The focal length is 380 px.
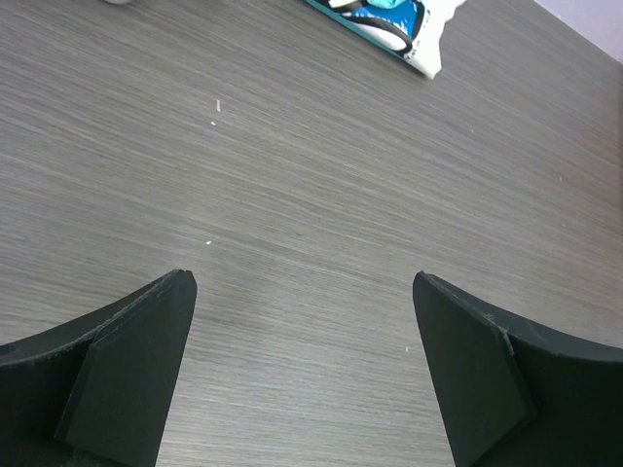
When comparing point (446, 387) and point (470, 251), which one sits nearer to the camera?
point (446, 387)

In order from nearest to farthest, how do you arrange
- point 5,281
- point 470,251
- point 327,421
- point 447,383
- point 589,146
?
point 447,383 < point 5,281 < point 327,421 < point 470,251 < point 589,146

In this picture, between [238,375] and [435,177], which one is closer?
[238,375]

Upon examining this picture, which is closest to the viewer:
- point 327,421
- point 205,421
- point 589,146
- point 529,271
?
point 205,421

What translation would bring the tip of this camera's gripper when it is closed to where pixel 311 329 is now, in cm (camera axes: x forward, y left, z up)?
(16.9, -0.3, -6.0)

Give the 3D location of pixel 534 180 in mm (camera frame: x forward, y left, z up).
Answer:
(474, -278, 69)

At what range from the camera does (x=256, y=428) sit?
286mm

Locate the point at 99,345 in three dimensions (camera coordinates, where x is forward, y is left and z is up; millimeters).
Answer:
(81, 45, -24)

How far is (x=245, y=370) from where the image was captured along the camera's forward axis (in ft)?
0.955

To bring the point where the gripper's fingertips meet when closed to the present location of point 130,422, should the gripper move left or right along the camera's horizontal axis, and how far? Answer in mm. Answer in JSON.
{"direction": "left", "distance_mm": 43}

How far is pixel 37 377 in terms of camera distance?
0.206ft

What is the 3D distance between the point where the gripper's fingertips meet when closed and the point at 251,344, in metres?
0.168

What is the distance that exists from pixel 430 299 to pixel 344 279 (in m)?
0.212

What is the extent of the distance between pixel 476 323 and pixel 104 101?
30.3cm

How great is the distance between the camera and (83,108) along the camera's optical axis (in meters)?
0.280

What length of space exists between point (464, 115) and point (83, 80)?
1.267 feet

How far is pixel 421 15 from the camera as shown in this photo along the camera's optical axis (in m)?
0.387

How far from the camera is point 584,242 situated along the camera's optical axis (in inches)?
19.34

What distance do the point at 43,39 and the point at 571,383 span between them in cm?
36.5

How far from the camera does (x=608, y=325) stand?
480 mm

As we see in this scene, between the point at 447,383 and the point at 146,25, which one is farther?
the point at 146,25

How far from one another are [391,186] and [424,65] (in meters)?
0.138

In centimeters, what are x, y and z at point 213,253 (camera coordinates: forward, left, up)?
(29.9, 7.7, -1.4)

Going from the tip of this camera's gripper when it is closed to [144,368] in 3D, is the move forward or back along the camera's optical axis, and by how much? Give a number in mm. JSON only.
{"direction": "back", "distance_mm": 46}

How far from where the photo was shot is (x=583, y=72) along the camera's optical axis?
567mm

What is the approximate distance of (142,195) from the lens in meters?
0.285

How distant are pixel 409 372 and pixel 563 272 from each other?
0.847 ft
